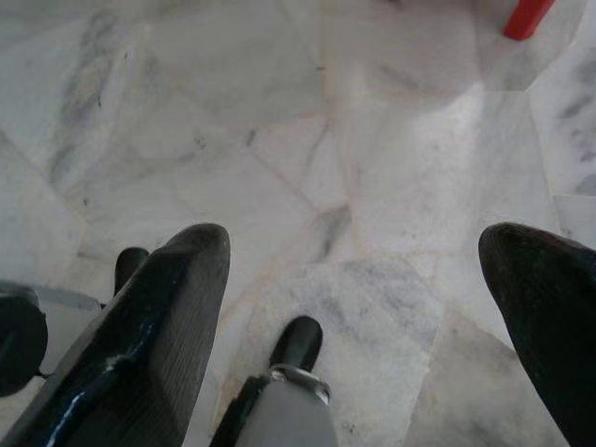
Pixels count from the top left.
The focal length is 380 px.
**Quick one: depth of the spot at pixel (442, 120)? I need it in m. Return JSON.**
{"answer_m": 0.729}

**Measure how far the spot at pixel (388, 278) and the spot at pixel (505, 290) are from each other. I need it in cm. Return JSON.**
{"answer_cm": 60.4}

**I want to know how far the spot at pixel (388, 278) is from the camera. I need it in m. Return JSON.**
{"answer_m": 0.677}

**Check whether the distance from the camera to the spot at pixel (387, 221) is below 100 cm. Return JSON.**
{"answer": true}

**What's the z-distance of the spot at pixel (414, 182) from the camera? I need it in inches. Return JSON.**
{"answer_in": 27.8}

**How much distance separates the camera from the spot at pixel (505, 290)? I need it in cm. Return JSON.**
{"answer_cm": 8.9}

